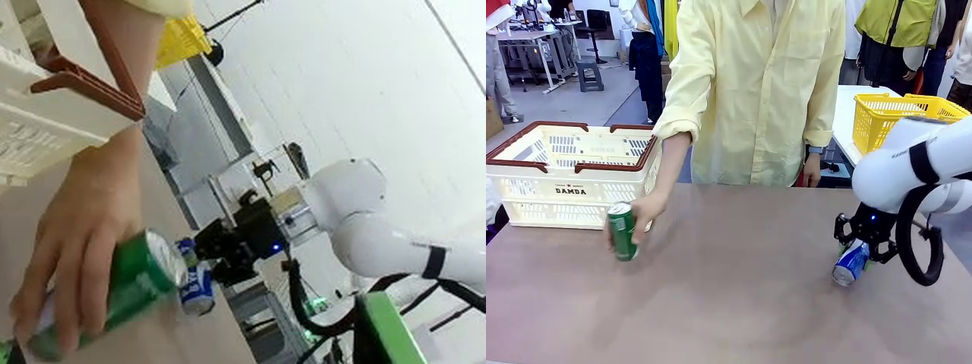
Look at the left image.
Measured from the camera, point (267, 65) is 4.07 meters away.
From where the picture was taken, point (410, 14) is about 3.88 meters away.
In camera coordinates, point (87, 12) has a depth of 0.46 meters.
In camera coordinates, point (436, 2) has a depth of 3.85 meters.
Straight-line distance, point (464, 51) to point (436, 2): 0.38 meters.
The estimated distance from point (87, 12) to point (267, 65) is 3.68 meters.
